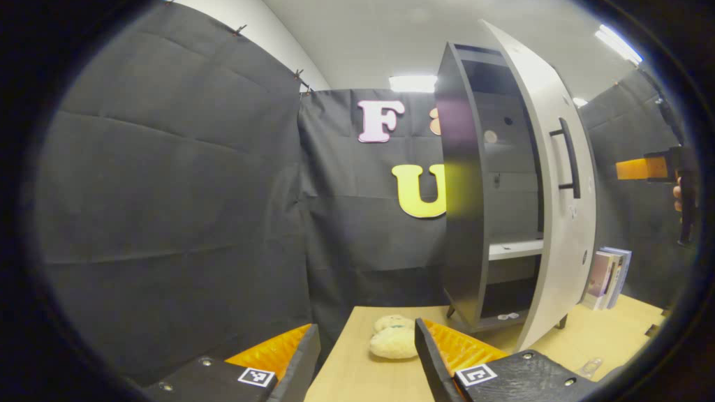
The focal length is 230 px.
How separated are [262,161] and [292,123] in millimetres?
385

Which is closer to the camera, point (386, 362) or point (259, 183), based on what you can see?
point (386, 362)

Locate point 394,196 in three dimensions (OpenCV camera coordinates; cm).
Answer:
(18.3, -2.6, 110.5)

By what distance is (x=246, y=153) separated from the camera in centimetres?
78.0

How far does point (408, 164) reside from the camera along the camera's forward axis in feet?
3.775

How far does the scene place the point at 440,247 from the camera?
1052mm

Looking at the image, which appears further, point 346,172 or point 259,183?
point 346,172

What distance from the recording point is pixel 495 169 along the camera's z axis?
660mm

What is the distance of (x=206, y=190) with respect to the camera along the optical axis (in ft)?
1.953

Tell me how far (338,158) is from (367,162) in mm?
149

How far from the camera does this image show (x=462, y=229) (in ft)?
1.799

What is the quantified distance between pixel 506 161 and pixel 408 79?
93.15 inches

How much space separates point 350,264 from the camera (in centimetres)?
105.4

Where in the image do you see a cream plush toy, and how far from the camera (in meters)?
(394, 337), 0.473 meters

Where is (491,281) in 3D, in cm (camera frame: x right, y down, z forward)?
(46.4, 31.2, 62.5)

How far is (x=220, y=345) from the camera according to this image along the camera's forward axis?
1.632 ft

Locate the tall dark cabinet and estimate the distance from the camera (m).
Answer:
(461, 190), 0.550 m

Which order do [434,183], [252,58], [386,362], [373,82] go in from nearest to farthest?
[386,362], [252,58], [434,183], [373,82]

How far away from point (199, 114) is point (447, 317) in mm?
1173
